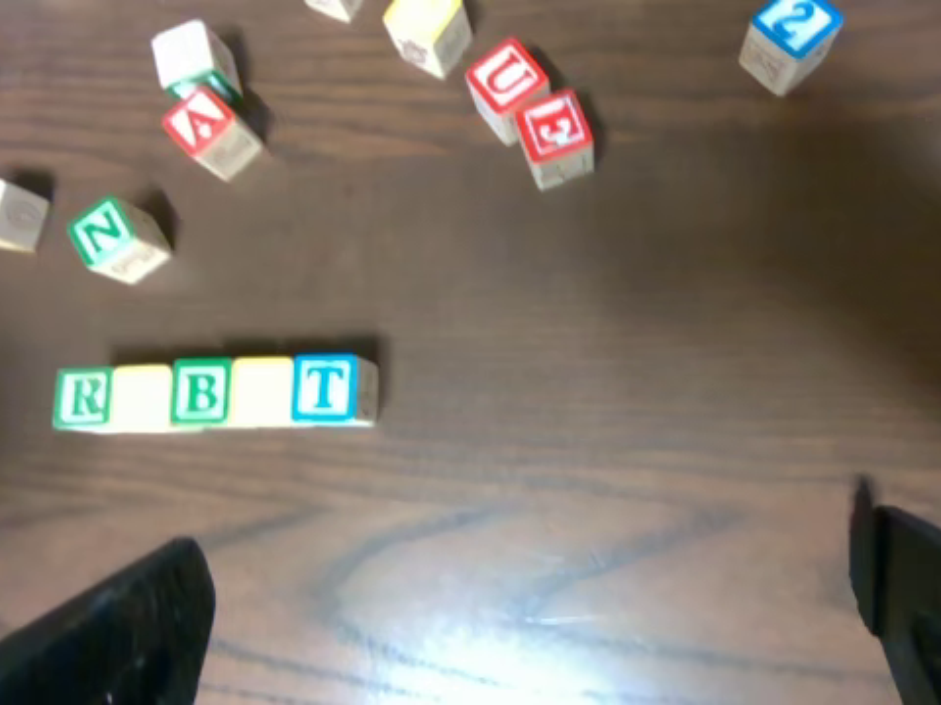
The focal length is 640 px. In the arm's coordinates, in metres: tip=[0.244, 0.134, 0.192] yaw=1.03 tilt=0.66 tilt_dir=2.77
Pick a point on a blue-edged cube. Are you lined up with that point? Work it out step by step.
Blue-edged cube: pixel (336, 378)
Going straight down, the gripper lands at: (580, 523)
Offset right in the image ≈ -0.105 m
Offset up in the image ≈ 0.063 m
Image right, in the arm's axes = (cos(yaw), sin(yaw)) = (cos(1.03), sin(1.03)) = (0.515, 0.857)
Image up, in the arm's axes = (-sin(yaw), cos(yaw)) = (-0.857, 0.515)
Move = offset right × image right + offset up × image up = -0.105 × (0.515, 0.857) + 0.063 × (-0.857, 0.515) = (-0.108, -0.058) m
Goal = tip + move = (0.244, 0.134) + (-0.108, -0.058) = (0.136, 0.076) m
Length of the move = √((-0.108)² + (-0.058)²) = 0.123 m
Lined up (within 0.02 m)? 0.123 ≥ 0.02, so no
